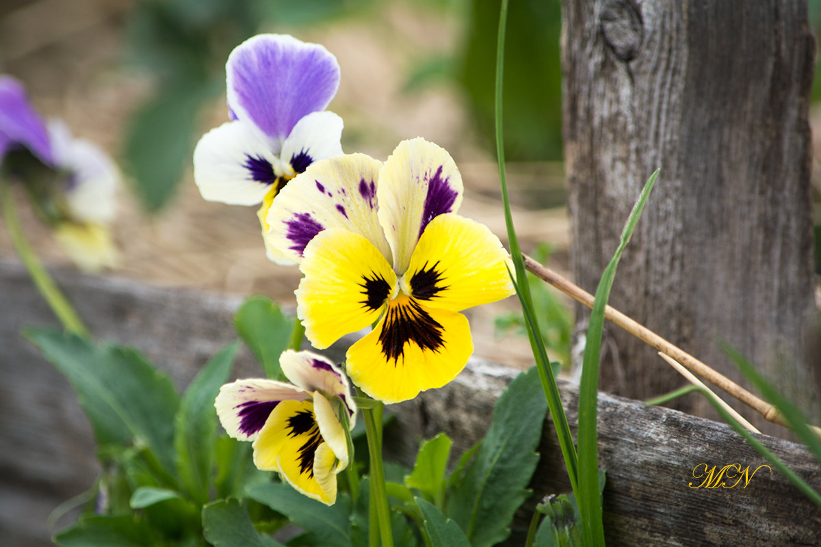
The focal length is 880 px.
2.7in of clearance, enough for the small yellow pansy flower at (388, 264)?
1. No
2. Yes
2.
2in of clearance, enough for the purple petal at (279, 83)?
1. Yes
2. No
1.
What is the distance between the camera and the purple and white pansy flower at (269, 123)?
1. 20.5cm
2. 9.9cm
1.
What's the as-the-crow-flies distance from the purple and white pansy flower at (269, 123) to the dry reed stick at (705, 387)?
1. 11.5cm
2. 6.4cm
1.
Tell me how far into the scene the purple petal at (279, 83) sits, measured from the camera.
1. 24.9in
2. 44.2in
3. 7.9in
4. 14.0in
3.
